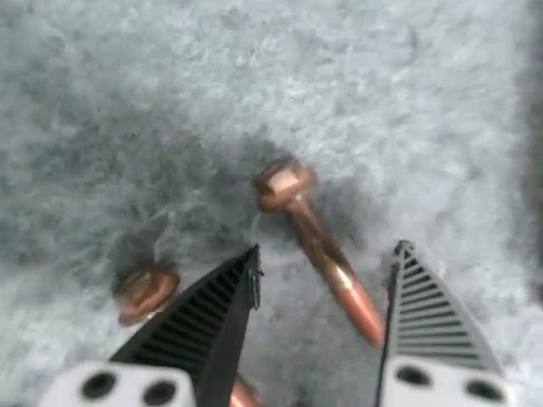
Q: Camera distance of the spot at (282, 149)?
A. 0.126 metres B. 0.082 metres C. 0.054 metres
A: A. 0.126 metres
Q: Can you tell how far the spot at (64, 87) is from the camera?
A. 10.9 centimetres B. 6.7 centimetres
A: A. 10.9 centimetres
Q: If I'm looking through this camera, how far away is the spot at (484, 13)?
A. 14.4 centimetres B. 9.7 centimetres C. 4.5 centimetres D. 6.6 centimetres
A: A. 14.4 centimetres
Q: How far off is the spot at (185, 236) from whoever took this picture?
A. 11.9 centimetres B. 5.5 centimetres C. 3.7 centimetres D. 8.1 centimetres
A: A. 11.9 centimetres
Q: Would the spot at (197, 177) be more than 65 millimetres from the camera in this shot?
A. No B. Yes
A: B. Yes
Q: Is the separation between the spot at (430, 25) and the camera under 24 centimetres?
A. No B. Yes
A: B. Yes
